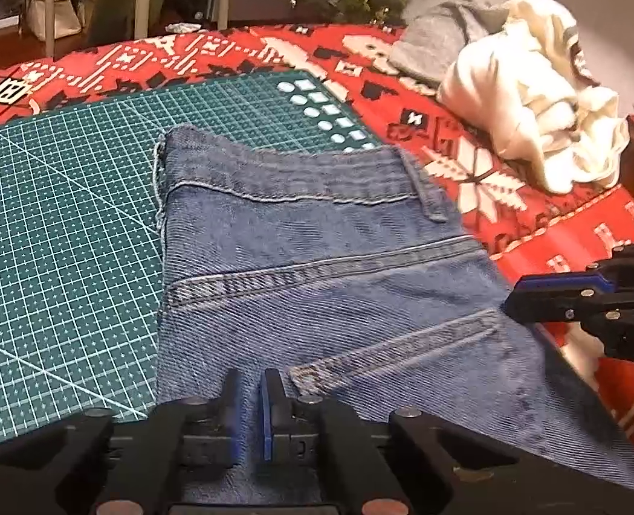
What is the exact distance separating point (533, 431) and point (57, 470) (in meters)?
0.209

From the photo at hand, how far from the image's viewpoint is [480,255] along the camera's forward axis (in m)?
0.246

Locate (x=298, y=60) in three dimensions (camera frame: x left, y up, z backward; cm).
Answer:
(1.3, 18.4, -39.4)

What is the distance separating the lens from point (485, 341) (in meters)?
0.215

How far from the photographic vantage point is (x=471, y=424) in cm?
18.7

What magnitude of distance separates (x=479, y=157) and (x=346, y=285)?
0.733ft

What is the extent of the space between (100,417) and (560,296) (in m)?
0.210

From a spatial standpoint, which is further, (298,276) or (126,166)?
(126,166)

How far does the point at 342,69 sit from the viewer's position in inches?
15.96

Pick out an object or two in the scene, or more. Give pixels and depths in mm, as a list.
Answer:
- green cutting mat (50, 241): 202 mm

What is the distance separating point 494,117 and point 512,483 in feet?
1.157

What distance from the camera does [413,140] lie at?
13.76 inches

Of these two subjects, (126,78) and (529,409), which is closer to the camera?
(529,409)

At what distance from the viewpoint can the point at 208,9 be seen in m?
1.356

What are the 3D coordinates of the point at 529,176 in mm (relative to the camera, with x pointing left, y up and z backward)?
(-193, 73, -371)

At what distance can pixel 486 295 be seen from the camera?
0.765ft

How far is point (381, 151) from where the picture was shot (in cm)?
27.3
